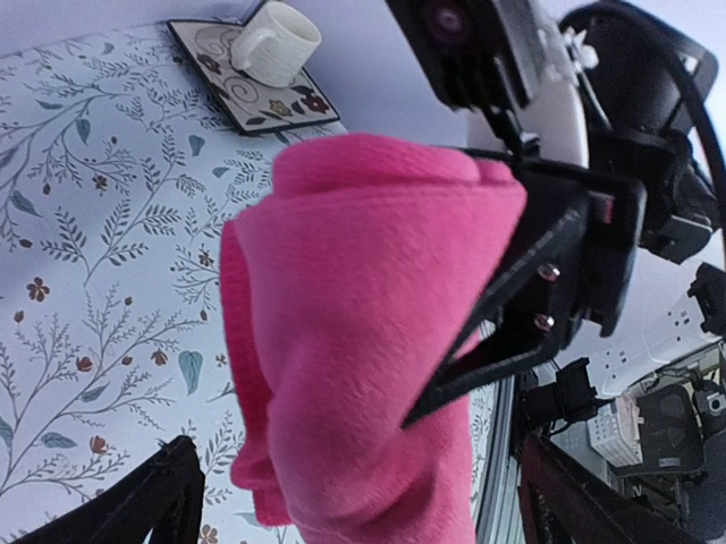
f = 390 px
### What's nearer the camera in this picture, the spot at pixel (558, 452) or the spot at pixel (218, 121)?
The nearer one is the spot at pixel (558, 452).

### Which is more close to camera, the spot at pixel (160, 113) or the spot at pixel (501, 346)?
The spot at pixel (501, 346), I think.

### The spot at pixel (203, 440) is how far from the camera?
0.237 meters, roughly.

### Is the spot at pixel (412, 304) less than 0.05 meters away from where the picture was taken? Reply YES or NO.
NO

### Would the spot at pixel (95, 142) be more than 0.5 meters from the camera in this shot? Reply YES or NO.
NO

